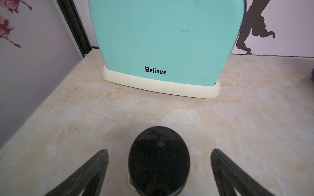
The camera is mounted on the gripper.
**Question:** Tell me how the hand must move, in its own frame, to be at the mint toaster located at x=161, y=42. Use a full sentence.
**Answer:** In the tool frame, the mint toaster located at x=161, y=42 is offset from the fingertips by 0.5 cm to the right, 7.8 cm up and 12.8 cm forward.

